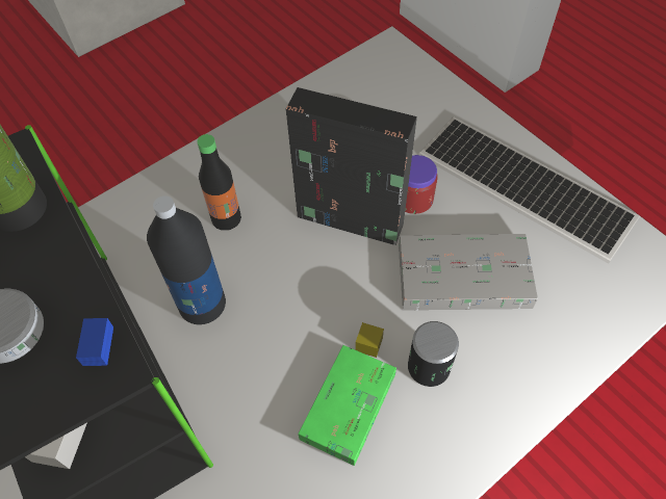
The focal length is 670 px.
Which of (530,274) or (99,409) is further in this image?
(530,274)

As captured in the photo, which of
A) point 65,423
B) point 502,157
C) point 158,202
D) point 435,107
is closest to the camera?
point 65,423

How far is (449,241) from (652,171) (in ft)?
4.23

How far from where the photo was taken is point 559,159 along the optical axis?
1413 millimetres

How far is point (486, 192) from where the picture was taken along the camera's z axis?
1363 millimetres

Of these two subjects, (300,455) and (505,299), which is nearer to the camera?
(300,455)

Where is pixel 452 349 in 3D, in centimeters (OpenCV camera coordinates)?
(18.9, 15.9, 107.0)

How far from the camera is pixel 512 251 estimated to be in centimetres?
124.8

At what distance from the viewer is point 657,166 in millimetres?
2221

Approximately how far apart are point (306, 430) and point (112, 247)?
0.54 metres

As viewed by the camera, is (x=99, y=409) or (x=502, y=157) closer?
(x=99, y=409)

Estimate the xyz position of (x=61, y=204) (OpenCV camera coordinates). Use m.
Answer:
(-0.367, -0.061, 0.912)

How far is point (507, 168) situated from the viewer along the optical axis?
138.1 cm

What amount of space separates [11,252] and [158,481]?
43.6 centimetres

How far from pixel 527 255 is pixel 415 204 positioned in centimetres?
23.1

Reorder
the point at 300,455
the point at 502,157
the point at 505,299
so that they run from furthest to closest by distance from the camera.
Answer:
the point at 502,157
the point at 505,299
the point at 300,455

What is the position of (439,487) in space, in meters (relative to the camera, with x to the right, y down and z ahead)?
(0.168, 0.376, 1.064)

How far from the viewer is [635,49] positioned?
252.0 centimetres

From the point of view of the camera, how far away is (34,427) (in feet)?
2.45

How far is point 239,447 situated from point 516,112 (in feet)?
5.55

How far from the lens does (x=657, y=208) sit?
2.13 m

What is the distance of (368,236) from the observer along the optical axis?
1.31 metres

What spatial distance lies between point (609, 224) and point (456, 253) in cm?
31.7
